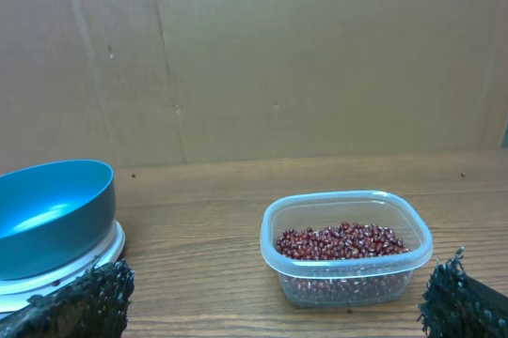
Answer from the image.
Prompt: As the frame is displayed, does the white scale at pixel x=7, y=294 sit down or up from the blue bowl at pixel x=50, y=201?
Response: Down.

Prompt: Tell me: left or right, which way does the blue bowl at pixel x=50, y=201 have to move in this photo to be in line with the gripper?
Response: Right.

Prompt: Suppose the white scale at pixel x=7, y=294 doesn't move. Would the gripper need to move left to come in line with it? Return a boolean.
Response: True

